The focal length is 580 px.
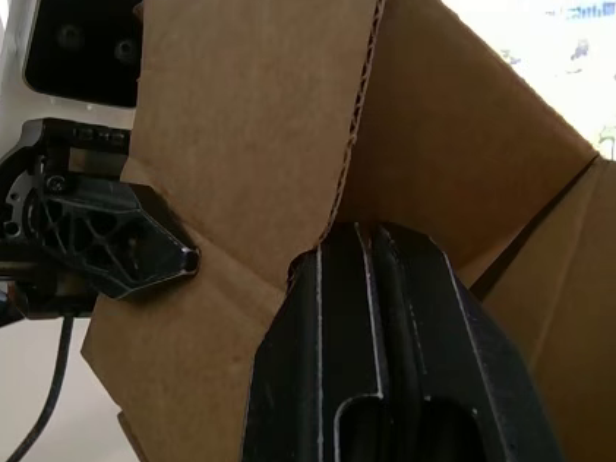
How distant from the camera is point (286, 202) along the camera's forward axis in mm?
96

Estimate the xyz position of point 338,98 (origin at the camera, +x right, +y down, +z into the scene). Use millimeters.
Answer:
(5, -20, 85)

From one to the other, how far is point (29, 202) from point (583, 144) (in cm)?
15.5

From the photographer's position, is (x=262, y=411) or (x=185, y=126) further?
(x=185, y=126)

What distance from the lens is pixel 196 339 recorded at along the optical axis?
11.5 cm

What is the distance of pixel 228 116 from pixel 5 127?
0.360 ft

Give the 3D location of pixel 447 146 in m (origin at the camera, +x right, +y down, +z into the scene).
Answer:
(0.025, -0.015, 0.103)

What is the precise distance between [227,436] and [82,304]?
0.095 meters

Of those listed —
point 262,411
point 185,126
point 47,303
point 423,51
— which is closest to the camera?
point 262,411

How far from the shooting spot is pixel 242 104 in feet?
0.356

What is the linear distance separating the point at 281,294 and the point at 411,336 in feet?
0.115

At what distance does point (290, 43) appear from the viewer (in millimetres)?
95

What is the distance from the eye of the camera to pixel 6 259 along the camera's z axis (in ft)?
0.541

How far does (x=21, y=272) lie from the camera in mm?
167

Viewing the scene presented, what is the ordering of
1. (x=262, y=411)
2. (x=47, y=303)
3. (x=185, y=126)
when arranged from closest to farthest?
(x=262, y=411) → (x=185, y=126) → (x=47, y=303)

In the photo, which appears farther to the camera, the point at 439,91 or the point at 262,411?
the point at 439,91

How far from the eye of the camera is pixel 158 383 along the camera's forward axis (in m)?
0.123

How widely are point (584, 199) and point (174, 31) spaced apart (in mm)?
99

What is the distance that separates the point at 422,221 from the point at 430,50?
0.032m

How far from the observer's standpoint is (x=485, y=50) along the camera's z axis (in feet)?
0.317

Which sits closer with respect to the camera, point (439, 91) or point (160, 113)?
point (439, 91)

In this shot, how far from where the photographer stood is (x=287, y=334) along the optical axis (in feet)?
0.227

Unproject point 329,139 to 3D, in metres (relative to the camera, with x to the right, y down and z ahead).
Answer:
(0.003, -0.014, 0.087)
